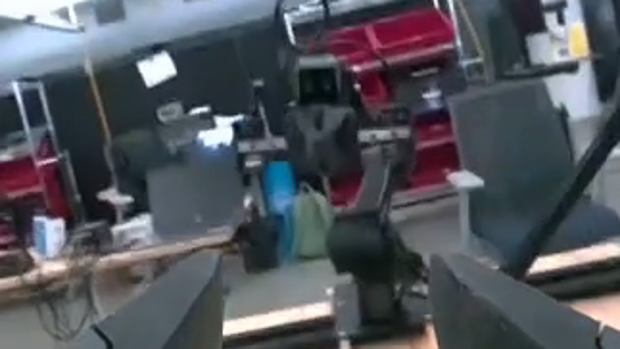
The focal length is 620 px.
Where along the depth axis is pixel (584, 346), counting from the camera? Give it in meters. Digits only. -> 0.07
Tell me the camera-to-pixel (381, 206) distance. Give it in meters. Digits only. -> 0.75
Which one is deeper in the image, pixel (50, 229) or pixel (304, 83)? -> pixel (50, 229)
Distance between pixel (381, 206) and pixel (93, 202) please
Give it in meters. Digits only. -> 4.28
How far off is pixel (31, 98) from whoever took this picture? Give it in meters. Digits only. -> 4.55
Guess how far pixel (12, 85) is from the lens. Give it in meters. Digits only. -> 4.54
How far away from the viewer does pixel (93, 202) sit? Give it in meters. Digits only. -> 4.65
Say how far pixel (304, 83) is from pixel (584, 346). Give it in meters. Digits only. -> 0.58
